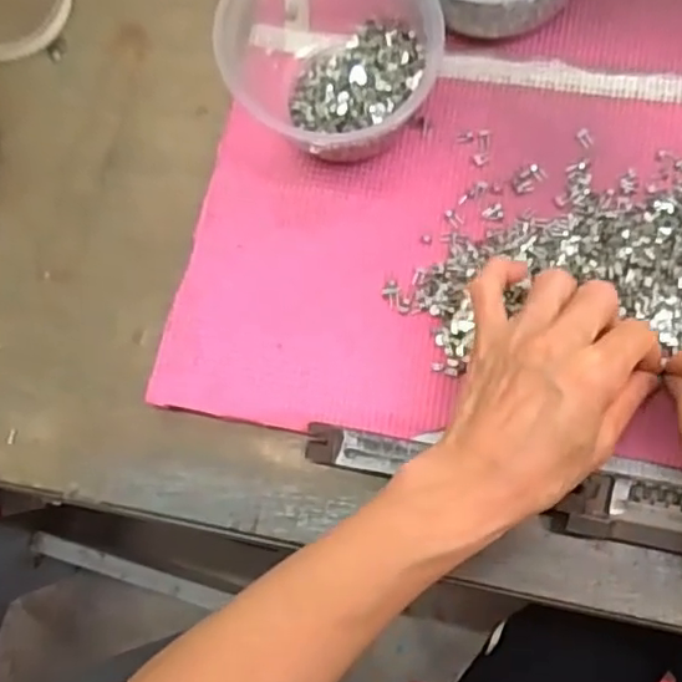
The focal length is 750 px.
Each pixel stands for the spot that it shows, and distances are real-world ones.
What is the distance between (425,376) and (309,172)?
0.14 metres

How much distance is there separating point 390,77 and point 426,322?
13.2 cm

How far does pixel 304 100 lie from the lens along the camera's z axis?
46.5 centimetres

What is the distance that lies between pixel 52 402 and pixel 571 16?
0.37 metres

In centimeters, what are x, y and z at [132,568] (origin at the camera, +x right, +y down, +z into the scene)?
(-26.1, 29.4, 96.4)

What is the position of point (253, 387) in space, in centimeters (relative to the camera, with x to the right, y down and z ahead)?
(-4.6, 2.8, 42.0)

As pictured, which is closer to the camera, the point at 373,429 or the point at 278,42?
the point at 373,429

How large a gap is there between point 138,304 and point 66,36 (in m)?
0.18

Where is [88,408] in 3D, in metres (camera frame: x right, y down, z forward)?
(-0.141, 0.043, 0.451)

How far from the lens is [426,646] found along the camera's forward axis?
1.00m

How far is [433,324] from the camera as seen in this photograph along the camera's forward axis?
41.1 centimetres

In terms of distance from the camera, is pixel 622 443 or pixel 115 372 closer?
pixel 622 443

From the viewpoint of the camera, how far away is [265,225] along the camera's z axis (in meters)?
0.45

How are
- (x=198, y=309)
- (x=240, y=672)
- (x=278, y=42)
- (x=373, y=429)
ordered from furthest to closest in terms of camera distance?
(x=278, y=42), (x=198, y=309), (x=373, y=429), (x=240, y=672)

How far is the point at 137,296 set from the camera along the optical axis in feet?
1.53

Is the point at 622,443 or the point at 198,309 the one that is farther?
the point at 198,309

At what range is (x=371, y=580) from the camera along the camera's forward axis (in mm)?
320

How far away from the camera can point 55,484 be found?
1.441 feet

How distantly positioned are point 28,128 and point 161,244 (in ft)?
0.36

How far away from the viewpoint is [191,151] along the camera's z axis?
19.44 inches

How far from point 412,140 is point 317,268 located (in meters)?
0.09

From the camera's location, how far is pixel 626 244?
0.40 meters

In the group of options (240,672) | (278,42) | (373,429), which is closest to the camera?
(240,672)
